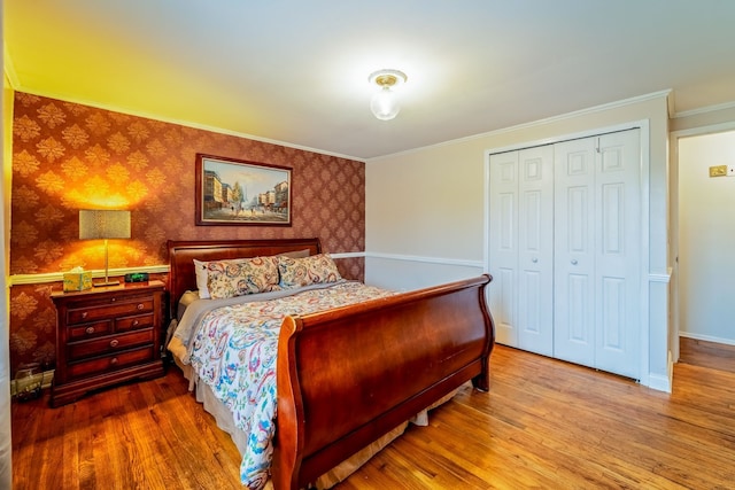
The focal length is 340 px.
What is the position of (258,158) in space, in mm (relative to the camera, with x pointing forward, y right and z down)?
(3811, -1223, -971)

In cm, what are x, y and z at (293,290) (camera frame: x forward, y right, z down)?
(323, -71, 44)

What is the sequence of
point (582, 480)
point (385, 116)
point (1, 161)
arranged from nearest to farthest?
point (1, 161), point (582, 480), point (385, 116)

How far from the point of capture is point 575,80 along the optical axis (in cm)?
242

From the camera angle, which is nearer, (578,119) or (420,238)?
(578,119)

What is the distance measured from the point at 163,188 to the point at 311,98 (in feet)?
5.54

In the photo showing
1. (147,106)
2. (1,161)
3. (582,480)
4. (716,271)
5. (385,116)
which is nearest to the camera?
(1,161)

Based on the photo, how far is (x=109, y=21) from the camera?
175cm

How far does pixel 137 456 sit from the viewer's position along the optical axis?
1.88 m

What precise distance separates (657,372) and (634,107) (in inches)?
83.6

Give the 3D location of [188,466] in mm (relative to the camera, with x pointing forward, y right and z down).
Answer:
(1803, -952, 1182)

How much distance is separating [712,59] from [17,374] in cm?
519

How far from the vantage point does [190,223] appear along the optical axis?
336 centimetres

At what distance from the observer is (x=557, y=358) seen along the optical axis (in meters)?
3.24

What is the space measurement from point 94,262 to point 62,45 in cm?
165

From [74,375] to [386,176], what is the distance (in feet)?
12.5

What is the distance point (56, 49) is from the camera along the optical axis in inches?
79.5

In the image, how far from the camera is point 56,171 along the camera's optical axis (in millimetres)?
2666

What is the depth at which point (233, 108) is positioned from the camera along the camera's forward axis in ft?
9.61

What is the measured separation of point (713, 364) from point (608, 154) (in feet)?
7.21

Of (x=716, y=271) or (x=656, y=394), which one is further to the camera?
(x=716, y=271)

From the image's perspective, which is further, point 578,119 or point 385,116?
point 578,119

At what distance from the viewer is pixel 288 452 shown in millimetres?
1458
